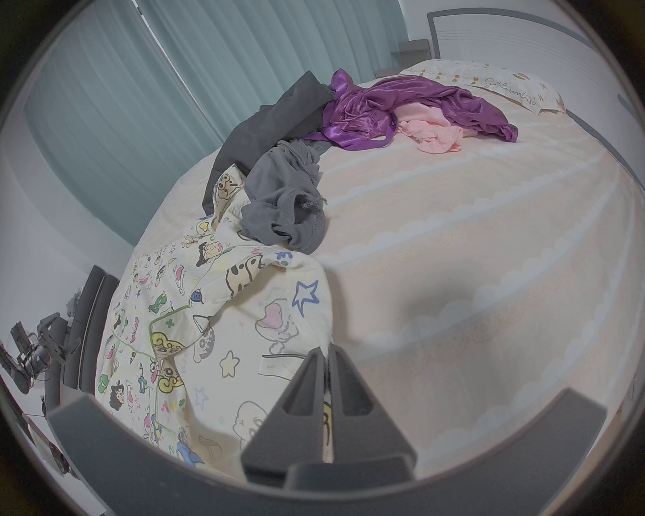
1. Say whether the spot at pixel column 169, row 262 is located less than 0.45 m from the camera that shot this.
yes
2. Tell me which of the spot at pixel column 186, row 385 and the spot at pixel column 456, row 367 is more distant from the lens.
the spot at pixel column 186, row 385
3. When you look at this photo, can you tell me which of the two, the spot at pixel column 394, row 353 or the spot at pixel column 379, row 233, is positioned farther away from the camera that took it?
the spot at pixel column 379, row 233
